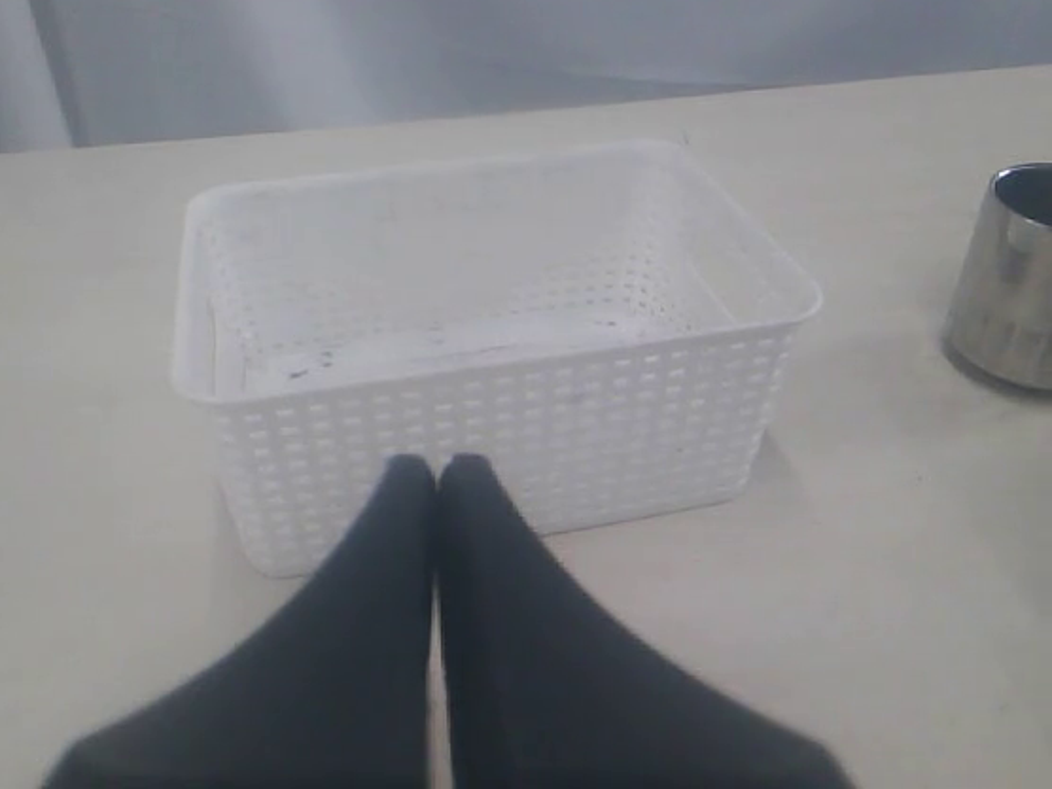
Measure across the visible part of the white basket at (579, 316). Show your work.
Physical span: about 19.7 cm
Opposite edges: (179, 388), (800, 322)
Apparent span = sqrt((800 - 179)^2 + (388 - 322)^2) = 624 px
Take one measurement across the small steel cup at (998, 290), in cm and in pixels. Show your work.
Physical span: about 8.6 cm
Opposite edges: (998, 175), (998, 377)
Apparent span = 377 - 175 = 202 px
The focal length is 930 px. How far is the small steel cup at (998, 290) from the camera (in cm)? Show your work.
Depth = focal length * physical span / apparent span = 930 * 8.6 / 202 = 39.6 cm
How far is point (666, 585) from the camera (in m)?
0.328
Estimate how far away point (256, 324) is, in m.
0.433
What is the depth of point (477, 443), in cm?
29.6
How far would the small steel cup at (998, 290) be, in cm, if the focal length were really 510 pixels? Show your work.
Depth = focal length * physical span / apparent span = 510 * 8.6 / 202 = 21.7 cm
